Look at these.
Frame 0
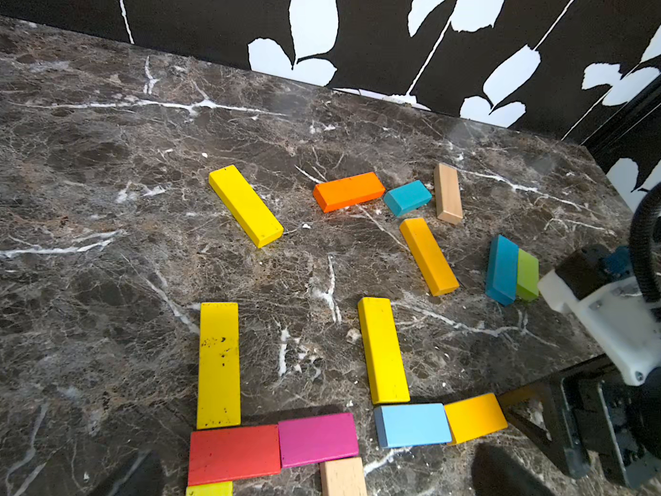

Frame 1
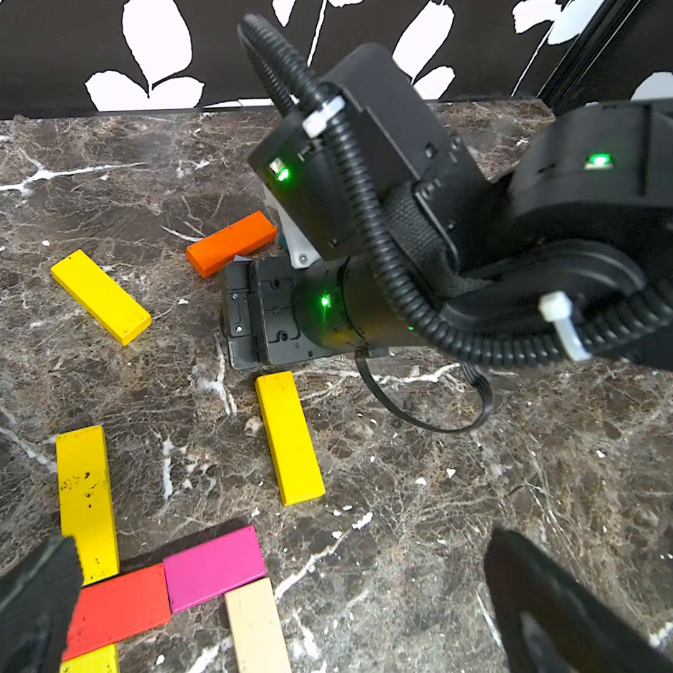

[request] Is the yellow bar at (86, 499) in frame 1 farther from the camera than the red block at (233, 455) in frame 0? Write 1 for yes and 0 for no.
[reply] 1
